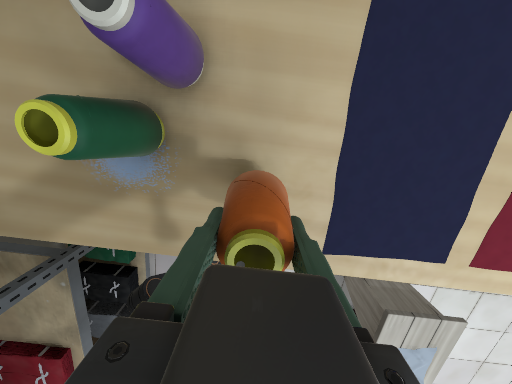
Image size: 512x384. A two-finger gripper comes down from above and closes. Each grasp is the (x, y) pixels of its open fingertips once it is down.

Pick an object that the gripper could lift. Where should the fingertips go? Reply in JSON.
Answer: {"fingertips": [[79, 79], [100, 171]]}

